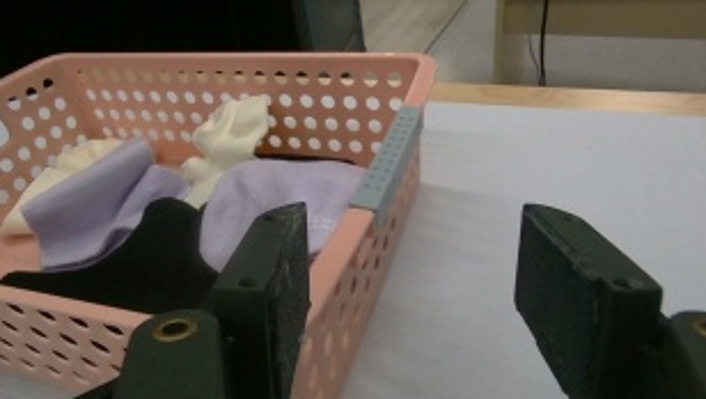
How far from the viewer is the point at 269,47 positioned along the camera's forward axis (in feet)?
5.21

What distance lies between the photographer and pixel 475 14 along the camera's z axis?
258.5 cm

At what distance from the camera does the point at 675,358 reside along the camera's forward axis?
0.203 feet

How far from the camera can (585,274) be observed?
7.3cm

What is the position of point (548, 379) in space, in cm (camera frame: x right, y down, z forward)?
(8.3, 7.6, 20.3)

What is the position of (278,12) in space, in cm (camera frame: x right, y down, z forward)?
(-22.0, -55.9, 152.2)

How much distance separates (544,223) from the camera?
0.09m

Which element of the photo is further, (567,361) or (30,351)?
(30,351)

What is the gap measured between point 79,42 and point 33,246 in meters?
1.32

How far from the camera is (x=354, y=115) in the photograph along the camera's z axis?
319mm

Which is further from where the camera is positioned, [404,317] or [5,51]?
[5,51]

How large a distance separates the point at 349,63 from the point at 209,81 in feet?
0.34

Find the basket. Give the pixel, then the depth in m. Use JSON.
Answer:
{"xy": [175, 85], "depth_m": 0.353}

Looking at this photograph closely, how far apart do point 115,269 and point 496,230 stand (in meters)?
0.21

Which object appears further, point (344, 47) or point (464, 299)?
point (344, 47)

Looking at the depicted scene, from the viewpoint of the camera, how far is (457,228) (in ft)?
0.95

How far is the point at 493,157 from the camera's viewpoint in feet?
1.12
